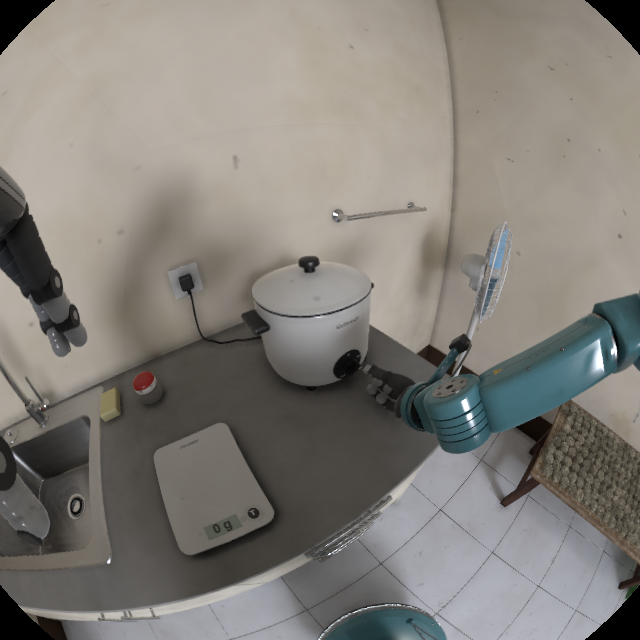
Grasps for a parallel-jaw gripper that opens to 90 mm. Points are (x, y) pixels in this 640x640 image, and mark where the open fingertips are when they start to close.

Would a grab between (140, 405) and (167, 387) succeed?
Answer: No

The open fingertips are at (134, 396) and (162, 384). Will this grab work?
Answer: Yes

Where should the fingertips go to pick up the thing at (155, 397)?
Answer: [[135, 397], [160, 378]]

